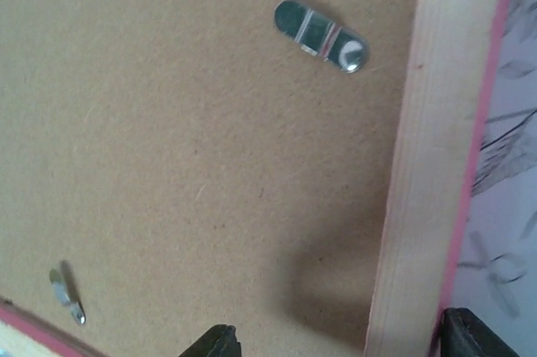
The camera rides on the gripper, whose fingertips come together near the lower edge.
> Give the lateral move that would center the gripper on the board at (66, 294).
11.3 cm left
> By how much should the gripper move forward to bring its tips level with the board at (66, 294)?
6.7 cm
